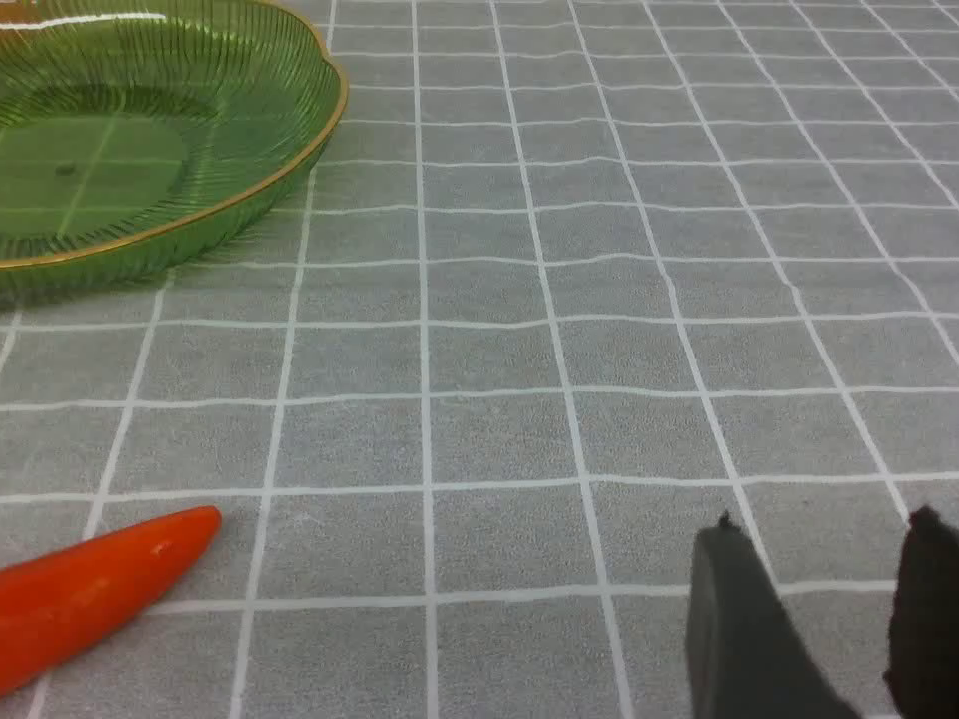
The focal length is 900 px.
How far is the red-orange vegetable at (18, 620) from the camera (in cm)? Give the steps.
Physical size ≈ 2.6 cm
Edges: (0, 571), (38, 672)
Size in the image = √((38 − 0)² + (672 − 571)²) = 108 px
Depth = focal length × physical size / size in the image = 900 × 2.6 / 108 = 21.7 cm
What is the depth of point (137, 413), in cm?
29.2
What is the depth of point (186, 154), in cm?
40.8
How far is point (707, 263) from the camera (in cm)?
36.1
